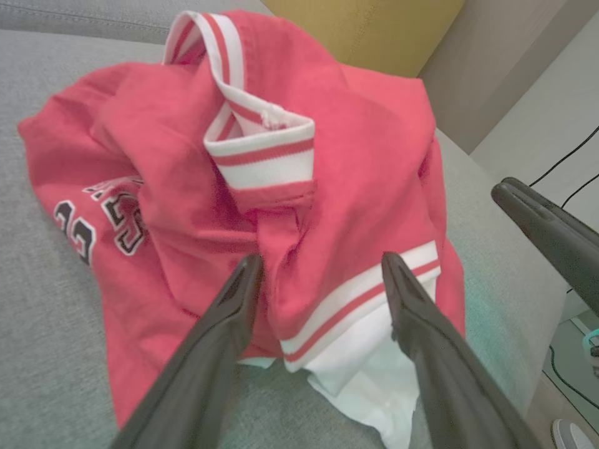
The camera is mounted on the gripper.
<question>What's the range from the camera to the spot at pixel (177,83)? A rough figure will do. Spell it out.</question>
<answer>Twelve centimetres.</answer>
<question>Which is the far one, the spot at pixel (515,395) or the spot at pixel (9,311)?</question>
<answer>The spot at pixel (515,395).</answer>
<question>Estimate the camera's range to the spot at pixel (463,215). A rough figure will do. Spell it out.</question>
<answer>Thirty-four centimetres.</answer>
<question>Length of the straight line joining the spot at pixel (463,215) and the spot at pixel (438,23)? A rough figure will do. Spell it out.</question>
<answer>Sixty centimetres.</answer>
<question>How far off is the spot at pixel (22,272) from whoever took this picture? A rough figure will do. Spell it out.</question>
<answer>Twelve centimetres.</answer>
<question>Depth estimate for the spot at pixel (438,23), please. A rough figure will do. Spell it out.</question>
<answer>Seventy centimetres.</answer>
<question>What is the true 3D distance from the spot at pixel (177,83) to the spot at pixel (9,311)? A rough figure will do. Spell it out.</question>
<answer>Eleven centimetres.</answer>
<question>The spot at pixel (581,66) — depth? A rough figure will do. Spell it out.</question>
<answer>Seventy-two centimetres.</answer>
